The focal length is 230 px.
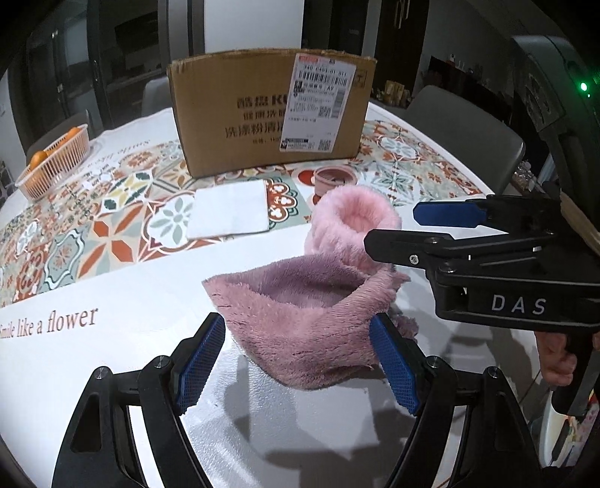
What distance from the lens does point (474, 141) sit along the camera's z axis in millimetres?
360

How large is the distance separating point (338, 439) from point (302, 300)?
9.9 centimetres

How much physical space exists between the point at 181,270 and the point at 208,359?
0.113m

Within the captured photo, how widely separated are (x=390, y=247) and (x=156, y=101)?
76.4 cm

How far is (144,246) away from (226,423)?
0.577ft

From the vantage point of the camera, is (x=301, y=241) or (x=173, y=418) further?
(x=301, y=241)

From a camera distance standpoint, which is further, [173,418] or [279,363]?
[279,363]

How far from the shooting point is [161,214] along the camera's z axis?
0.723 feet

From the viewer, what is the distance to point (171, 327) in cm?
14.8

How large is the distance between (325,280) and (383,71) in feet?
9.148

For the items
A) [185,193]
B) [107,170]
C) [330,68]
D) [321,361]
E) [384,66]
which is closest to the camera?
[321,361]

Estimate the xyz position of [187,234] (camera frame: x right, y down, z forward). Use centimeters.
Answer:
(-10.4, -1.9, 20.0)

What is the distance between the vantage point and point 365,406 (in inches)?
4.86

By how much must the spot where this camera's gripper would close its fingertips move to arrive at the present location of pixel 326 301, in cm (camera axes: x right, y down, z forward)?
(2.0, -0.4, 2.2)

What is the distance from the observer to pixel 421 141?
401mm

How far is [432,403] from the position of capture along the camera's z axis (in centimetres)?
5.1

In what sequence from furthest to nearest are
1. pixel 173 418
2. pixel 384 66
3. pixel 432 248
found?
pixel 384 66 → pixel 432 248 → pixel 173 418

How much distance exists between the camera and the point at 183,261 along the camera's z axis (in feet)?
0.608

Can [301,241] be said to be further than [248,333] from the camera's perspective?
Yes

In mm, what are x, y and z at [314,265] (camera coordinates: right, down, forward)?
(11, 7, 148)

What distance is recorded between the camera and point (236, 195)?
0.767 ft

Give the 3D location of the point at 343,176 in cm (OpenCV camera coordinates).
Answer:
(5.5, -9.4, 25.9)

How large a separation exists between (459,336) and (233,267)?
20.2 cm

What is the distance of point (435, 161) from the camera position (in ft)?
1.133

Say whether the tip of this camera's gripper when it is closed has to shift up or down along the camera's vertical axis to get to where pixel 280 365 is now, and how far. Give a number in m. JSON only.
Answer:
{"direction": "down", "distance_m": 0.029}

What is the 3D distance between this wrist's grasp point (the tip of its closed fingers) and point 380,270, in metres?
0.057

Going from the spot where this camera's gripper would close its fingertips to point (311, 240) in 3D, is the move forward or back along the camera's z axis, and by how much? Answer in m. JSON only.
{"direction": "forward", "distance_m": 0.035}
